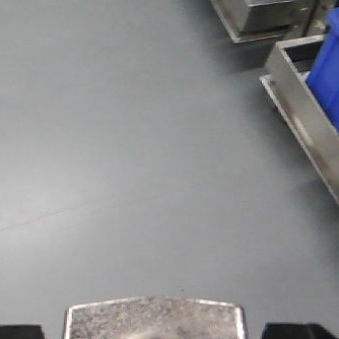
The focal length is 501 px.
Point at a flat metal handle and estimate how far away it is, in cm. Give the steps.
Pixel: (154, 324)
Edges: (64, 326), (244, 324)
Size in pixels = √((244 − 64)² + (326 − 324)²) = 180 px
Physical size ≈ 5.2 cm
Distance = focal length × physical size / size in pixels = 501 × 5.2 / 180 = 14.5 cm
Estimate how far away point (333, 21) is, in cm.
125.2
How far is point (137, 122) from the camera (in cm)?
146.1
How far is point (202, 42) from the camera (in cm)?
163.3
